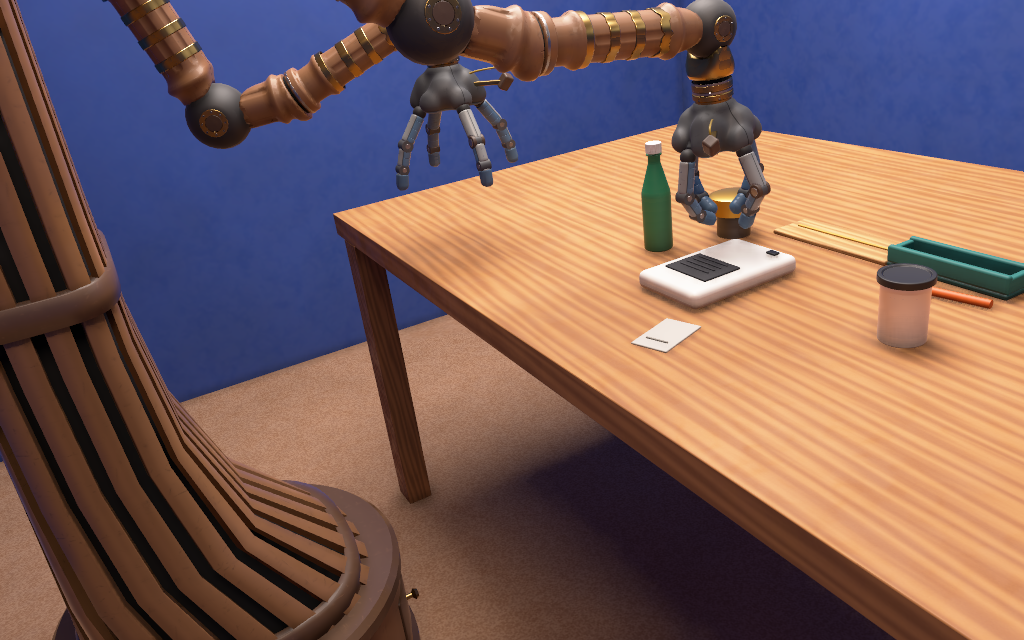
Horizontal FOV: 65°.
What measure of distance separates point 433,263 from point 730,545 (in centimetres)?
90.9

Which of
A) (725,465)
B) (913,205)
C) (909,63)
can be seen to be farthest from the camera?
(909,63)

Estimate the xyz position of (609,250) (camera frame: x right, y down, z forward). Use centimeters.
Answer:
(16.7, -11.9, 139.3)

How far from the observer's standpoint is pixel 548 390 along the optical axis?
2.476 metres

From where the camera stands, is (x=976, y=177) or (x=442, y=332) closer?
(x=976, y=177)

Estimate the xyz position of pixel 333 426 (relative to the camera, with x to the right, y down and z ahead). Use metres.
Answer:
(-0.538, 0.321, 2.442)

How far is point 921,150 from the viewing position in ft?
8.032

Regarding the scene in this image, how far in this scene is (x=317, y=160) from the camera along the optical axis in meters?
2.683

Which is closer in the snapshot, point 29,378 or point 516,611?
point 29,378

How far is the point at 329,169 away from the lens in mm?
2712

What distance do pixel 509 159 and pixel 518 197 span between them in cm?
25.8

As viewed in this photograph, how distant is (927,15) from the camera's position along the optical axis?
2303mm

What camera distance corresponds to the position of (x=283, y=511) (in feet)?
4.577

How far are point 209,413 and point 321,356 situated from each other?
0.445 metres

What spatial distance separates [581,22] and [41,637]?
1714mm

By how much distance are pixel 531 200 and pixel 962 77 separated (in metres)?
1.399

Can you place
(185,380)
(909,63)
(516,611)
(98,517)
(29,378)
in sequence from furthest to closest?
(185,380)
(909,63)
(516,611)
(98,517)
(29,378)

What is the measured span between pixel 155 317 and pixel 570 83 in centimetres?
168.5

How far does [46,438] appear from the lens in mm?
1039

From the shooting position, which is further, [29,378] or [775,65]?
[775,65]

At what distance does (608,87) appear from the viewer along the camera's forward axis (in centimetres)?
313.9

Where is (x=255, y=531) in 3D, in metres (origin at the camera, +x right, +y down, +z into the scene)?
(-0.410, 0.338, 1.297)

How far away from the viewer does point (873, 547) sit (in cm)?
67.4
